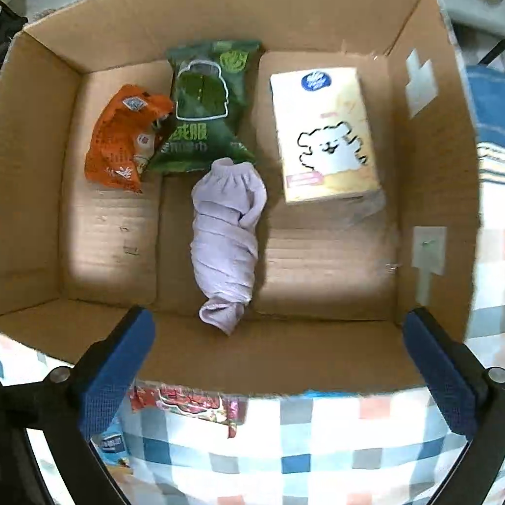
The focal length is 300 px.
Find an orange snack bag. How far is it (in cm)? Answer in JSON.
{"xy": [123, 136], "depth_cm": 21.0}
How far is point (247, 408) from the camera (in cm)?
23.6
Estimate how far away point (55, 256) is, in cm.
24.3
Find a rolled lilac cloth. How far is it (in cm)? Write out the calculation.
Pixel: (226, 234)
Opposite edges: (210, 324), (234, 162)
Size in the image = sqrt((234 - 210)**2 + (324 - 162)**2) = 164 px
Physical size ~ 10.9 cm
Depth = focal length * physical size / size in the image = 300 * 10.9 / 164 = 19.9 cm
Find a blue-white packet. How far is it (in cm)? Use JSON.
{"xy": [111, 444], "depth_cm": 21.2}
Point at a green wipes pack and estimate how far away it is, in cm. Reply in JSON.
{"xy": [202, 106], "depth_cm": 20.3}
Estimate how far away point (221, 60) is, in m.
0.218
